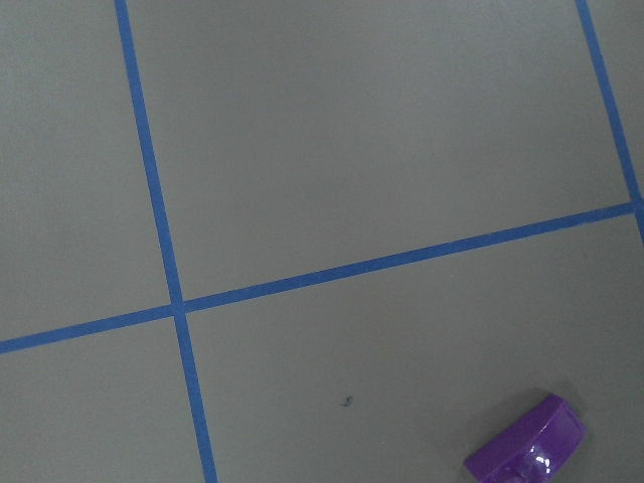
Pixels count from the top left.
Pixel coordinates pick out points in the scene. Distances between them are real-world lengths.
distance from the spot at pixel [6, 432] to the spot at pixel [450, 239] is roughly 39.4 cm
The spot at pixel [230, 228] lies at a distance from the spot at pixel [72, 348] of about 16.0 cm.
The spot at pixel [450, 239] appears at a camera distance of 39.4 cm.
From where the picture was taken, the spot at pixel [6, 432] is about 37.4 cm away.
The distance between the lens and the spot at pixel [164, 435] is 37.6 cm.
